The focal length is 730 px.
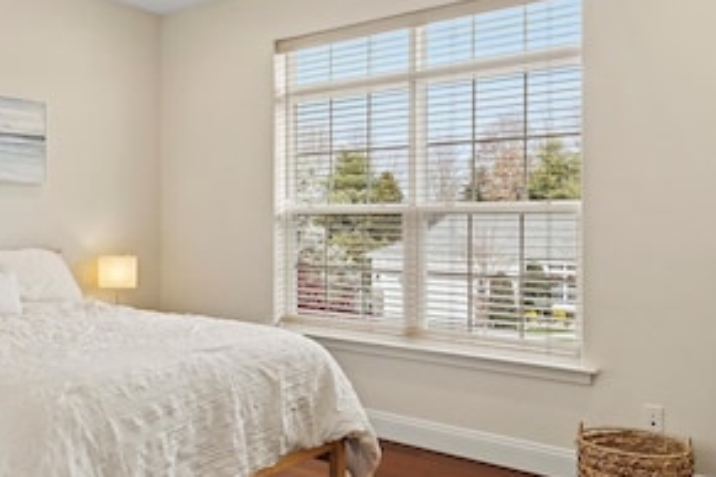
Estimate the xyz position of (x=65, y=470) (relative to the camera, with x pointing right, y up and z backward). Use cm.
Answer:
(-76, -60, -179)

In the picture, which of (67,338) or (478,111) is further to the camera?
(478,111)

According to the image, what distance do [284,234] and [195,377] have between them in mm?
2228

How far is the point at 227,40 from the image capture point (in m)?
4.65

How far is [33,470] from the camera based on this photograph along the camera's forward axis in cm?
175

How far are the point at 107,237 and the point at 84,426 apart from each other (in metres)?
2.89

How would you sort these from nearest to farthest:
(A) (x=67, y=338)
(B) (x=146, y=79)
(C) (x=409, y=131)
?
(A) (x=67, y=338), (C) (x=409, y=131), (B) (x=146, y=79)

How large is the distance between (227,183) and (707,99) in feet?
8.65

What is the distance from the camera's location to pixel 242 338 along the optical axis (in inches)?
111

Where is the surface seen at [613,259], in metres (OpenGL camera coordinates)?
(1.10, -0.09, -3.52)

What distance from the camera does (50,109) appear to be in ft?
13.7

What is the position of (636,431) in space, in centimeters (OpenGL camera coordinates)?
(116, -83, -345)

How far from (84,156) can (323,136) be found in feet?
5.01

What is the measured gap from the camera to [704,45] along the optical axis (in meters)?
3.31

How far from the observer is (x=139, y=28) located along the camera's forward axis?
4802mm

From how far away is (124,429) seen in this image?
201 centimetres

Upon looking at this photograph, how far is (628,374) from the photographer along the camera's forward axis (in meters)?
3.50

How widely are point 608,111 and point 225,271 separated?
241 centimetres

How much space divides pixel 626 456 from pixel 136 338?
1.95m

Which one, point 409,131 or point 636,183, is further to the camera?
point 409,131

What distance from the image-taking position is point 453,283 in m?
3.99

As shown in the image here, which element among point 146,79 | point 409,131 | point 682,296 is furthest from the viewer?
point 146,79

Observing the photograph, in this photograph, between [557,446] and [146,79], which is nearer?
[557,446]
